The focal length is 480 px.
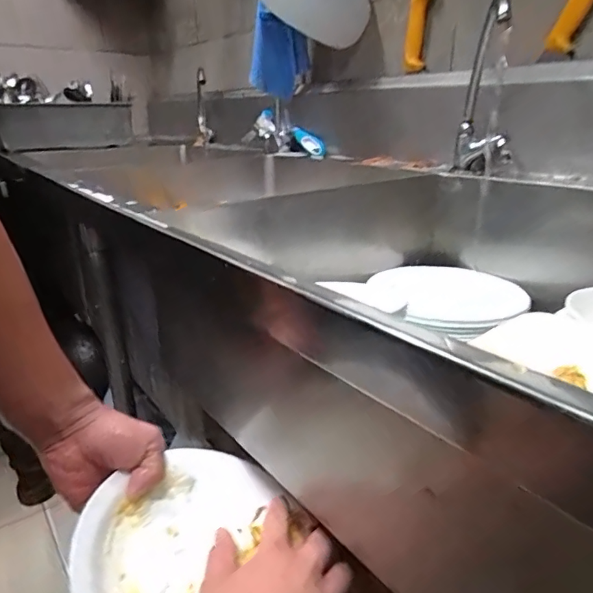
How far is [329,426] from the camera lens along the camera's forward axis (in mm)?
429

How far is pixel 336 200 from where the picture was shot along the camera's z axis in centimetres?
70.1

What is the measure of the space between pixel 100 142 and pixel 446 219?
1140 millimetres

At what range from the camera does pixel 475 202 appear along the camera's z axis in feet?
2.52

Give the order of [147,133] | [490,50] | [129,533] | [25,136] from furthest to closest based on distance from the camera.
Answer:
1. [147,133]
2. [25,136]
3. [490,50]
4. [129,533]

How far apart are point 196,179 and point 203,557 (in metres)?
1.31

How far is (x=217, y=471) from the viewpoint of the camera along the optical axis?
1.603 ft

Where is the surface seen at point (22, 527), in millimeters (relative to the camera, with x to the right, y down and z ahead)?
(-710, 597, 1222)

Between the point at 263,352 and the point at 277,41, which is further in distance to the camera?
the point at 277,41

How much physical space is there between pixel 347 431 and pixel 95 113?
4.804 feet

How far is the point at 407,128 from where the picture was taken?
1049mm

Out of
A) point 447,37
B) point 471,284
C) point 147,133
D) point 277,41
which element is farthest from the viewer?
point 147,133

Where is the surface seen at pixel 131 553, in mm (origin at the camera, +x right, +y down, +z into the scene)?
(-135, 210, 390)

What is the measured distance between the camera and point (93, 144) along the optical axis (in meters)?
1.51

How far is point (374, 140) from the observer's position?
116.1cm

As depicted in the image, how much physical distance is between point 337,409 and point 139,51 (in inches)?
71.98

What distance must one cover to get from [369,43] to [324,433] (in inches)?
36.73

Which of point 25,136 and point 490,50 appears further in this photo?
point 25,136

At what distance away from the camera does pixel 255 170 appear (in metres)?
1.29

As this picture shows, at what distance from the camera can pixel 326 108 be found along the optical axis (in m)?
1.18

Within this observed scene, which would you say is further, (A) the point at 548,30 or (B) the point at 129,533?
(A) the point at 548,30

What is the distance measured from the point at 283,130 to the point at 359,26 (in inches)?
11.76

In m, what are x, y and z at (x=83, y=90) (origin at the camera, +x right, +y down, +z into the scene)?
(-0.704, -0.679, 1.578)
